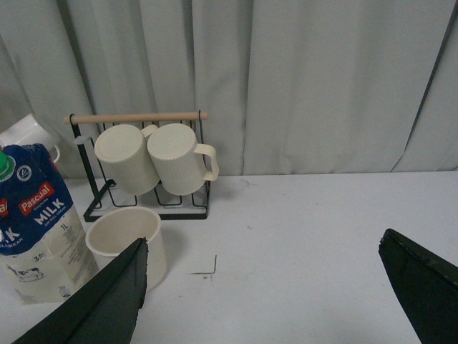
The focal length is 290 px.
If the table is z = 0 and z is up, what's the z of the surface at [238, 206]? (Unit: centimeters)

It's 0.0 centimetres up.

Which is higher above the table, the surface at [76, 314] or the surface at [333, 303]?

The surface at [76, 314] is higher.

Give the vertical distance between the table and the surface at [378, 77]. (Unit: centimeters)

It's 21.3 centimetres up.

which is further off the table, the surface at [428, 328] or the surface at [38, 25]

It's the surface at [38, 25].

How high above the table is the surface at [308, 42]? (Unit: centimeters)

It's 27.4 centimetres up.

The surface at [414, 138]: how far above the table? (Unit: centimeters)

Its height is 9.0 centimetres.

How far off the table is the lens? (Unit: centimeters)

The camera is at 33.5 centimetres.

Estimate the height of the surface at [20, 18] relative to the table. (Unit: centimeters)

Its height is 31.8 centimetres.

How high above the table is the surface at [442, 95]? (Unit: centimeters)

It's 17.9 centimetres up.

